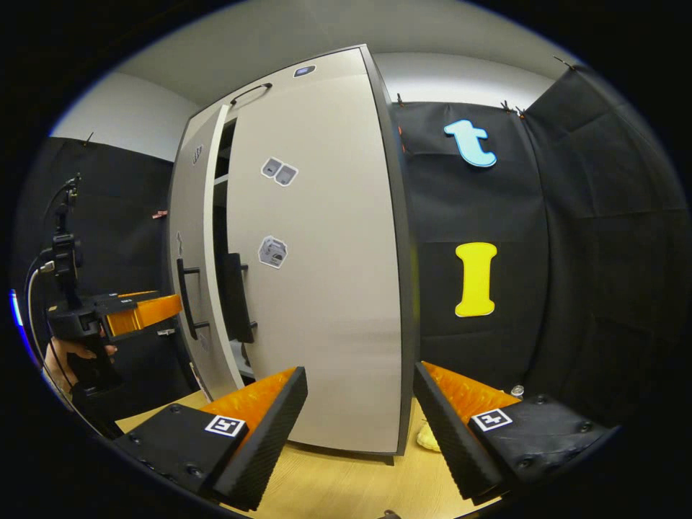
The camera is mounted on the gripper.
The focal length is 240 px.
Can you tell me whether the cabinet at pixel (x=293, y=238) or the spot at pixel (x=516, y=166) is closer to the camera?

the cabinet at pixel (x=293, y=238)

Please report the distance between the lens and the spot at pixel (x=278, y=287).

350 millimeters

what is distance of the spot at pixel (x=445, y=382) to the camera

101 millimeters

